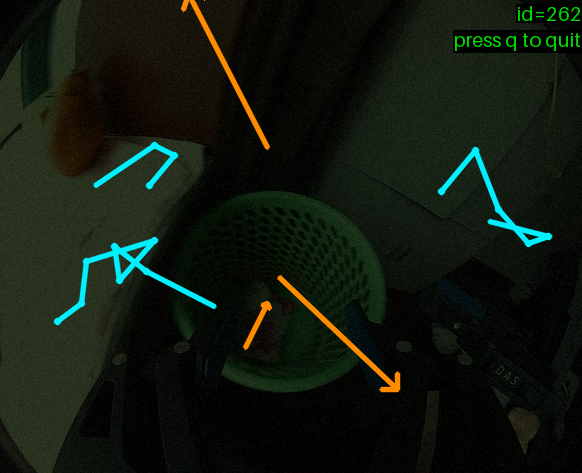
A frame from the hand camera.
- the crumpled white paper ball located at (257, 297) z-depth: 39.9 centimetres.
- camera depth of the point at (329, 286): 39.3 centimetres.
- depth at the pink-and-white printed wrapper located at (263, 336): 40.3 centimetres.
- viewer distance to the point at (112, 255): 16.2 centimetres.
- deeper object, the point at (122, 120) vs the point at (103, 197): The point at (122, 120).
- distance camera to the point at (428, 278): 83.7 centimetres.
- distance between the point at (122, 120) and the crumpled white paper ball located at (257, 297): 38.3 centimetres.
